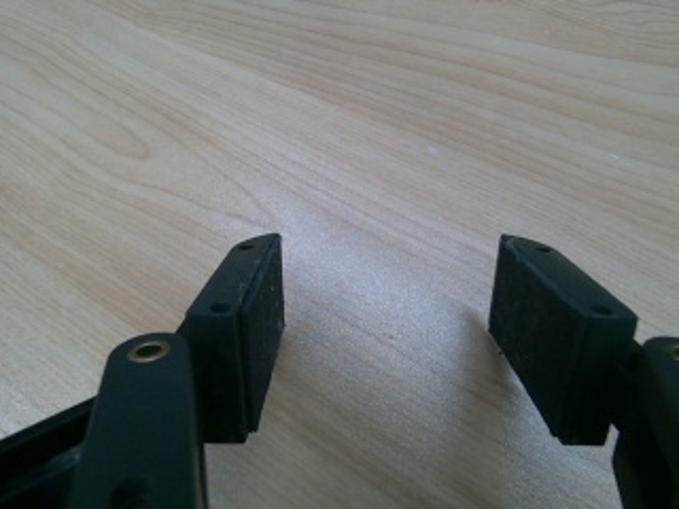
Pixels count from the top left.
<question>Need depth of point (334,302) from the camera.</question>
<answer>roughly 11 centimetres</answer>
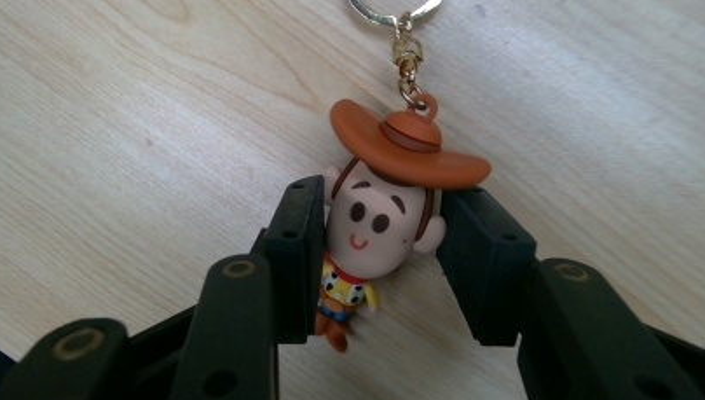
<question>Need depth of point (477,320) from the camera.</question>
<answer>roughly 8 centimetres</answer>
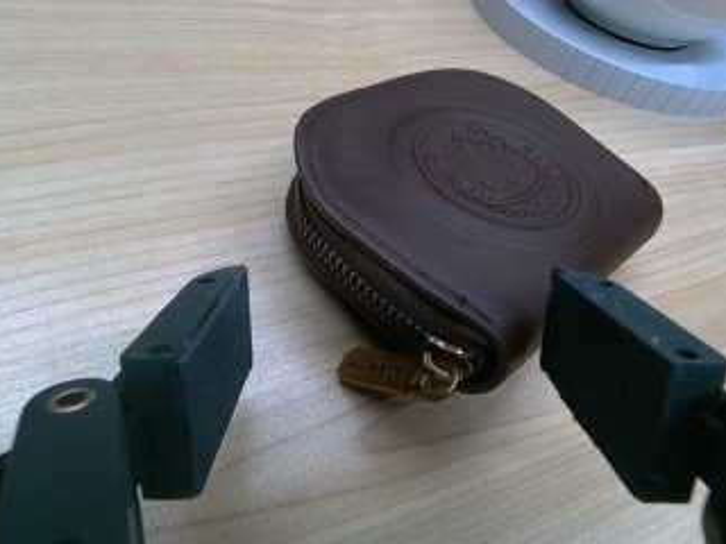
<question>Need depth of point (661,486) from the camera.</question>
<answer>roughly 7 centimetres</answer>
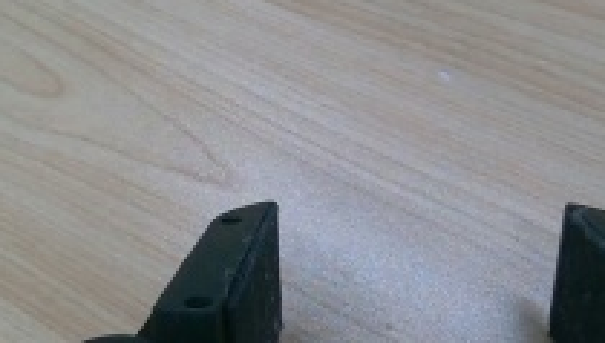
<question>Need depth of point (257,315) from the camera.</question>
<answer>roughly 8 centimetres</answer>
